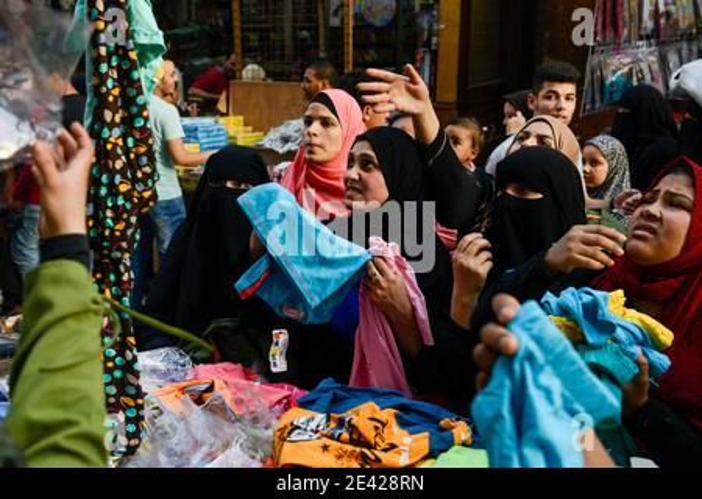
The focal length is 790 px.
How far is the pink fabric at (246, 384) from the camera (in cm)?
269.9
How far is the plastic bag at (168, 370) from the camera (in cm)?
297.0
